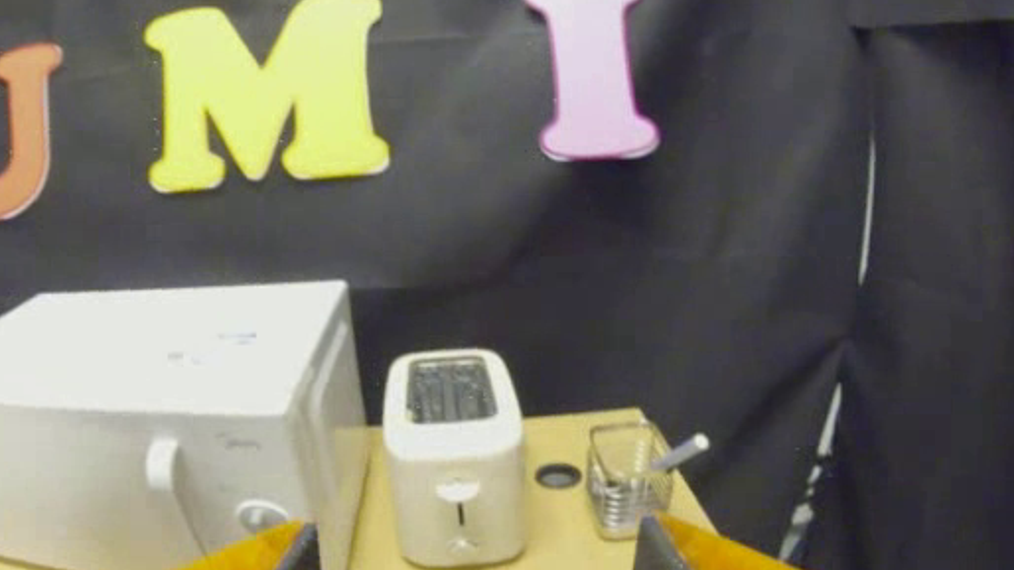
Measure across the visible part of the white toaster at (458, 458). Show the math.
Physical span ≈ 11.2 cm
Endpoints: (387, 464), (520, 453)
Apparent span = √((520 - 387)² + (464 - 453)²) = 133 px
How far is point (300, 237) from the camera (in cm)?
88.8
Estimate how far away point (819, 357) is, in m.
0.896
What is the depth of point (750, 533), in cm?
100.4
